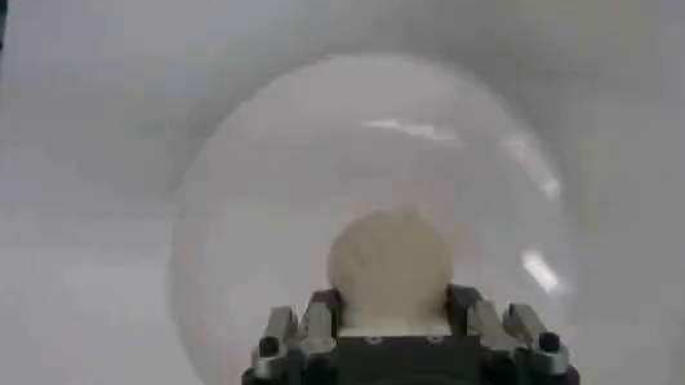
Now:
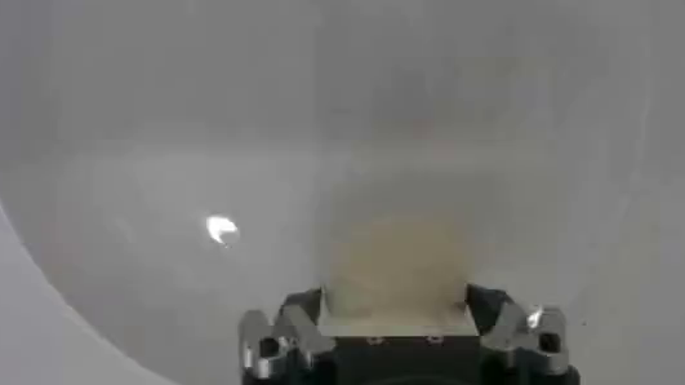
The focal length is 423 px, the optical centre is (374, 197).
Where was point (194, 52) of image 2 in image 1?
[296, 218]
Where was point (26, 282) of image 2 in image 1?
[158, 338]
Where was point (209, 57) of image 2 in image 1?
[305, 222]
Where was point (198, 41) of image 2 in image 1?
[300, 213]
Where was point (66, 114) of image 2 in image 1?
[216, 244]
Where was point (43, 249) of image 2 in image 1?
[181, 322]
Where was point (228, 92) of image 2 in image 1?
[311, 244]
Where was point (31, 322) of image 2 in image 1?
[153, 364]
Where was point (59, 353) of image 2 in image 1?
out of view
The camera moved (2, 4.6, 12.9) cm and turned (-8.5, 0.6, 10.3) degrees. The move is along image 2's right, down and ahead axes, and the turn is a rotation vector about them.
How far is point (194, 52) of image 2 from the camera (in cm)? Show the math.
Same point in image 1: (296, 218)
Lens distortion: small
With the camera's turn undone = (296, 218) rotated by (8.5, -0.6, -10.3) degrees = (291, 170)
Disparity in y = 170 - 52 = 118 px
Pixels from centre = 170 - 197 = -27 px
Depth = (focal length · move down - pixels from centre · move ahead) / disparity = (423 · 4.6 - (-27) · 12.9) / 118 = (1945.8 - (-348.3)) / 118 = 2294.1 / 118 = 19.4 cm
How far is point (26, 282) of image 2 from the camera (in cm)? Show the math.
Same point in image 1: (158, 338)
Lens distortion: small
With the camera's turn undone = (158, 338) rotated by (8.5, -0.6, -10.3) degrees = (184, 307)
Disparity in x = 184 - 26 = 158 px
Pixels from centre = 184 - 374 = -190 px
Depth = (focal length · move right - pixels from centre · move ahead) / disparity = (423 · 2 - (-190) · 12.9) / 158 = (846 - (-2451)) / 158 = 3297 / 158 = 20.9 cm
